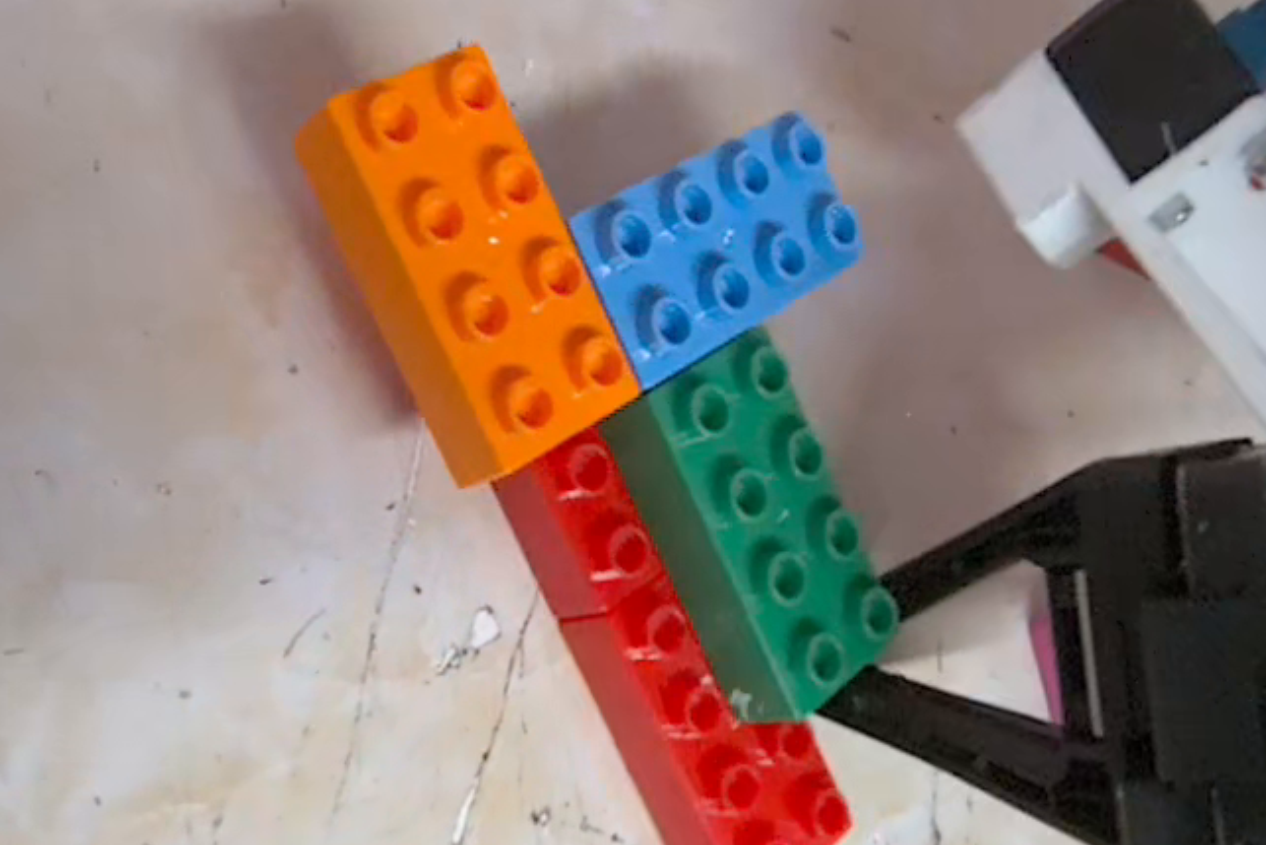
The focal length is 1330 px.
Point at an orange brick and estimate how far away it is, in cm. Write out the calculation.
Pixel: (416, 148)
Opposite edges: (380, 83), (552, 446)
Size in the image = √((552 - 380)² + (446 - 83)²) = 402 px
Physical size ≈ 6.1 cm
Depth = focal length × physical size / size in the image = 1330 × 6.1 / 402 = 20.2 cm
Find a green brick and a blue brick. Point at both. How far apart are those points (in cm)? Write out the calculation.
Green brick: at (717, 452), depth ≈ 24.1 cm
Blue brick: at (717, 239), depth ≈ 24.8 cm
Gap across the image ≈ 3.7 cm
Depth gap = 24.8 - 24.1 = 0.7 cm
Straight-line distance = √(gap across the image² + depth gap²) = √(3.7² + 0.7²) = 3.8 cm
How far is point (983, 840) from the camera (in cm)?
31.6
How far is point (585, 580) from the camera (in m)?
0.243
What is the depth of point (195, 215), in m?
0.235
